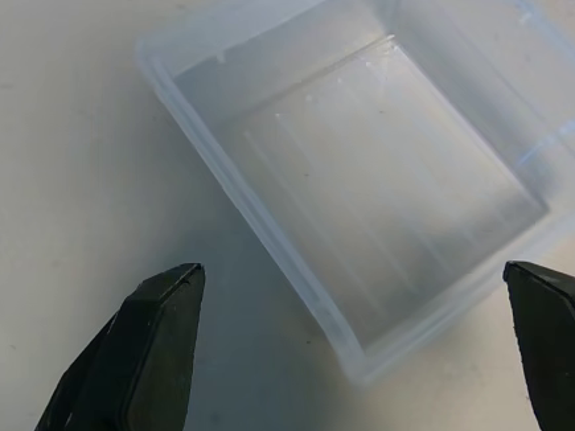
how far apart the spot at x=521, y=312 and the spot at x=82, y=419
I need it in centimetres. Answer in a sentence.
Answer:
The actual distance between the spot at x=521, y=312 and the spot at x=82, y=419 is close to 9.0 centimetres.
Quick check: how far is the spot at x=152, y=430 from the spot at x=124, y=418? I need it in centimetres. Answer in a sentence.
Answer:
The vector from the spot at x=152, y=430 to the spot at x=124, y=418 has a length of 1.2 centimetres.
What's the distance to the spot at x=82, y=419 from the camera position? I need it in centimetres. Tell me briefly.
Answer:
The camera depth at the spot at x=82, y=419 is 7.8 centimetres.
How far away from the viewer does the spot at x=521, y=312 sit? I need it in centimetres. Answer in a sentence.
Answer:
From the lens, the spot at x=521, y=312 is about 11.1 centimetres away.
